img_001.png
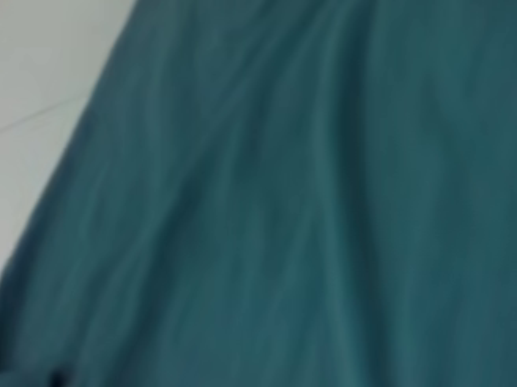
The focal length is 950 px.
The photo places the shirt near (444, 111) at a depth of 371 mm.
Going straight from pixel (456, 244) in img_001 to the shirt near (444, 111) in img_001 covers 67 mm.
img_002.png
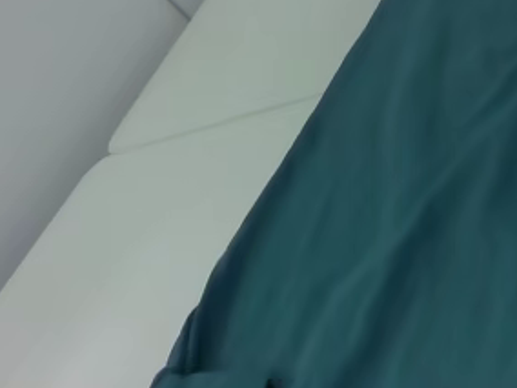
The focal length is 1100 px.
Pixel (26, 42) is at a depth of 1041 mm.
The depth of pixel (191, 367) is 598 mm.
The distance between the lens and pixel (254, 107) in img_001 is 482 mm.
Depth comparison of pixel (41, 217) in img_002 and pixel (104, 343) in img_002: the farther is pixel (41, 217) in img_002.
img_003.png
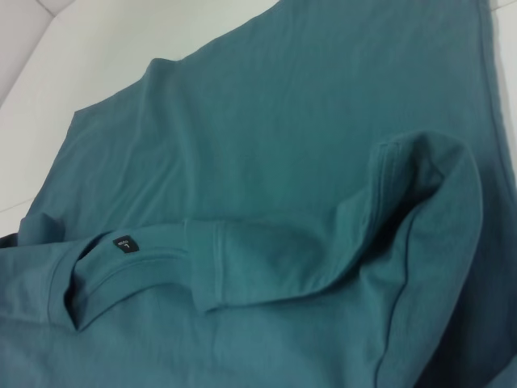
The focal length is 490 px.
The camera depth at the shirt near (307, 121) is 374 mm.
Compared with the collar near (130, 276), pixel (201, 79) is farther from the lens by 115 mm.
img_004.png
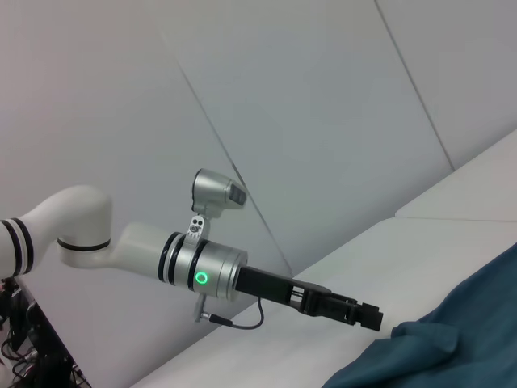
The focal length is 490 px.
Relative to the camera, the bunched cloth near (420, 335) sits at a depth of 468 mm.
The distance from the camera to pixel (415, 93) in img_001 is 391 mm.
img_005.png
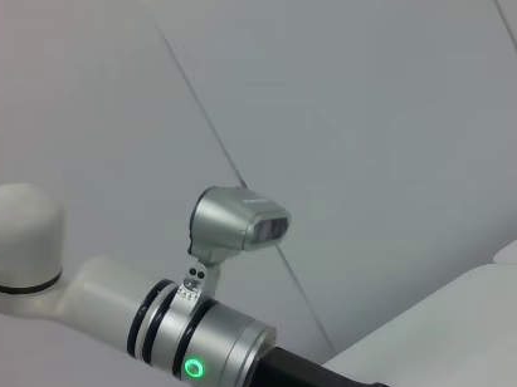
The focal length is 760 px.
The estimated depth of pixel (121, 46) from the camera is 875 mm.
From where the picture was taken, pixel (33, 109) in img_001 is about 755 mm away.
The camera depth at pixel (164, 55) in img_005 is 885 mm.
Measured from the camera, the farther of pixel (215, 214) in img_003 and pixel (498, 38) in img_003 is pixel (215, 214) in img_003.
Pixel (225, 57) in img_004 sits 887 mm from the camera.
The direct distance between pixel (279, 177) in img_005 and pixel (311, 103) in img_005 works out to 98 mm.
